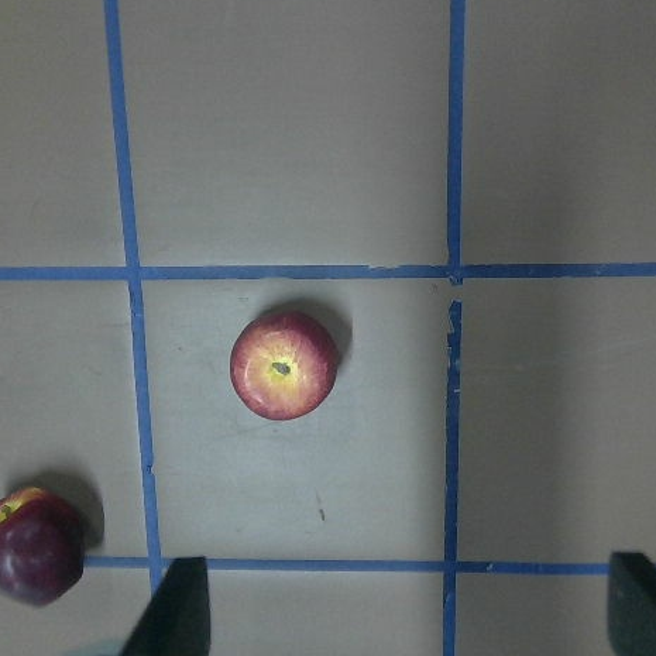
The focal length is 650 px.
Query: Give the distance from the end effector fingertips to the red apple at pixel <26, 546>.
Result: 40.7 centimeters
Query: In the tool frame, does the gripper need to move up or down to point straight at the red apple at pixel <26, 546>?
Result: down
